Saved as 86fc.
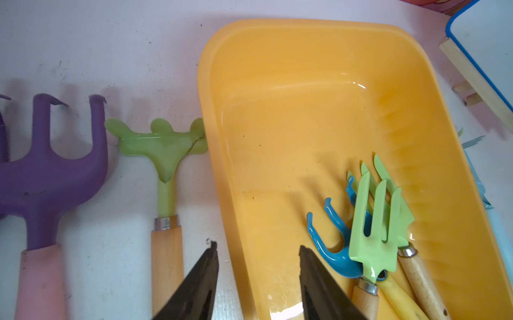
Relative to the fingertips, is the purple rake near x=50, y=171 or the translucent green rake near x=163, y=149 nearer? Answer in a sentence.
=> The translucent green rake — that one's closer.
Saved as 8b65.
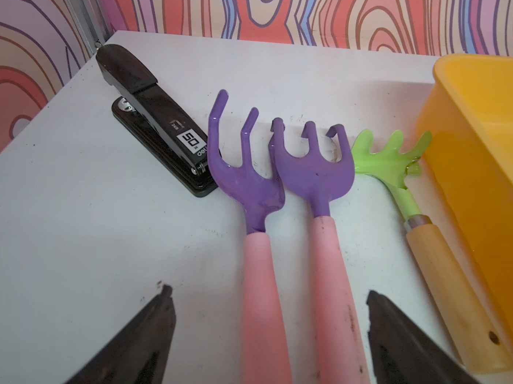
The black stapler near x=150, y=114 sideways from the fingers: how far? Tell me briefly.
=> Roughly 9.2 cm left for the black stapler near x=150, y=114.
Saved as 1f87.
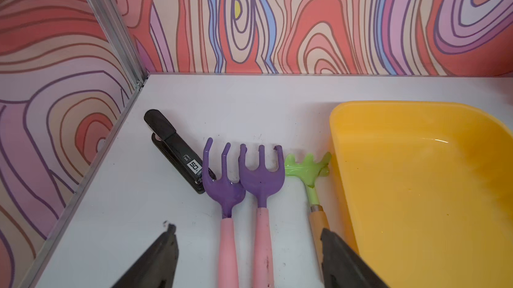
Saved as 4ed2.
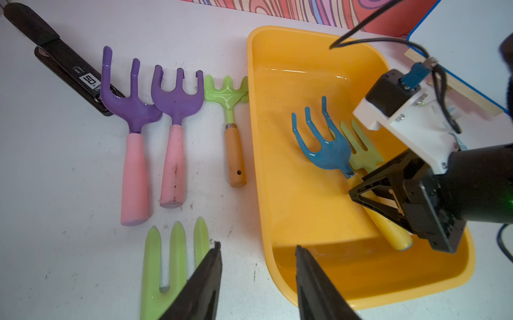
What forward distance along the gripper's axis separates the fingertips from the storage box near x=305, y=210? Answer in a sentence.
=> I'd say 13.1 cm.
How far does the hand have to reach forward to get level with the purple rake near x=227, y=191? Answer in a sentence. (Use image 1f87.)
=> It's 16.0 cm.
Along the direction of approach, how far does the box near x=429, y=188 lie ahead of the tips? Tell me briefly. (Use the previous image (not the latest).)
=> About 17.3 cm along the axis.
